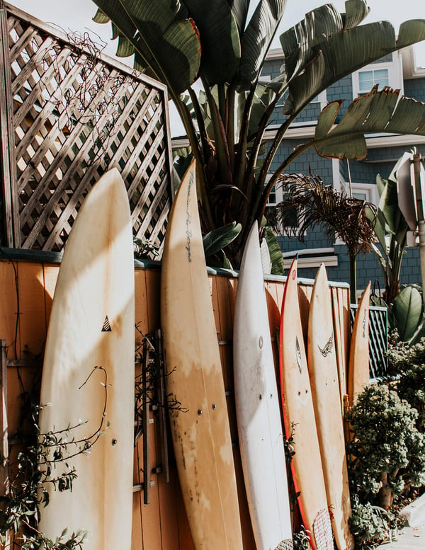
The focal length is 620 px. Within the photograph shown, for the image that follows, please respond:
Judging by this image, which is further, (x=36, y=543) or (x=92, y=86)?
(x=92, y=86)

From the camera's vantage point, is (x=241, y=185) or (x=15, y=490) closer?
(x=15, y=490)

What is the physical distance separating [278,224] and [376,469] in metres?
5.43

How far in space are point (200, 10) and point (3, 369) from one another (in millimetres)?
3415

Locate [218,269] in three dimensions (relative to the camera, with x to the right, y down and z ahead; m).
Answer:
(0.04, -0.04, 4.18)

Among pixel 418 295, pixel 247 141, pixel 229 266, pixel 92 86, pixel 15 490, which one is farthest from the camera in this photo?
pixel 418 295

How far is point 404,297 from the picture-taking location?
9.26 metres

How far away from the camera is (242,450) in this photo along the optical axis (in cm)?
395

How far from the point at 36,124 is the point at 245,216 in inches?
80.8

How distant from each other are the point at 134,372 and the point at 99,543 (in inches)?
33.0

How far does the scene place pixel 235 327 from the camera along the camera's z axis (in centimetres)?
408

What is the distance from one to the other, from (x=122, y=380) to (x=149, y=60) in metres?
2.98

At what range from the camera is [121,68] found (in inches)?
167

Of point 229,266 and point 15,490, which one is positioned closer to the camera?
point 15,490

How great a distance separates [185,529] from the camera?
349 cm

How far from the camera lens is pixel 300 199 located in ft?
28.0

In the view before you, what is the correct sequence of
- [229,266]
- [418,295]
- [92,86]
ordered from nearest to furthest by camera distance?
[92,86], [229,266], [418,295]

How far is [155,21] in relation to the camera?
434 cm

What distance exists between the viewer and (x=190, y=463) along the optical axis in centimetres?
337

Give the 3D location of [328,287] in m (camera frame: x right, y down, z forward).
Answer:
(1.04, 0.11, 5.55)

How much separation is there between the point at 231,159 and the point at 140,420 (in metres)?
2.70

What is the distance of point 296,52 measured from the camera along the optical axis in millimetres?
5359

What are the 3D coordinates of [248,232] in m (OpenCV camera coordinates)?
(0.29, -0.34, 4.93)
